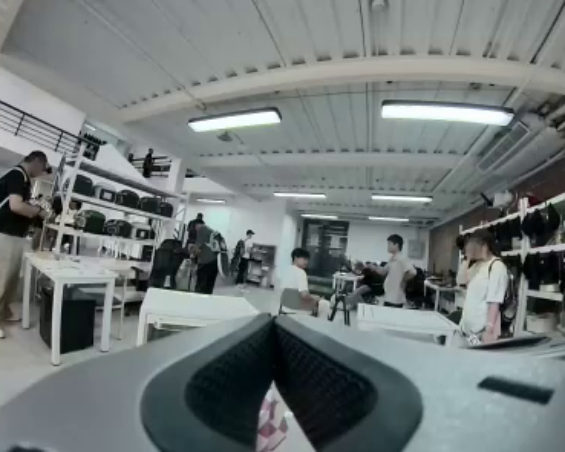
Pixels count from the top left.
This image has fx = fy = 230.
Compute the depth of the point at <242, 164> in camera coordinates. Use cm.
414.3
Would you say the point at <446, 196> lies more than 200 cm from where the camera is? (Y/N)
Y.
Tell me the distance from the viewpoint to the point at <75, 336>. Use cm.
149.1
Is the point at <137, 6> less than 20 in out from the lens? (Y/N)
N.
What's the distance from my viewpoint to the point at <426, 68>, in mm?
1420
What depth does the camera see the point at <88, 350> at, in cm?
156.3
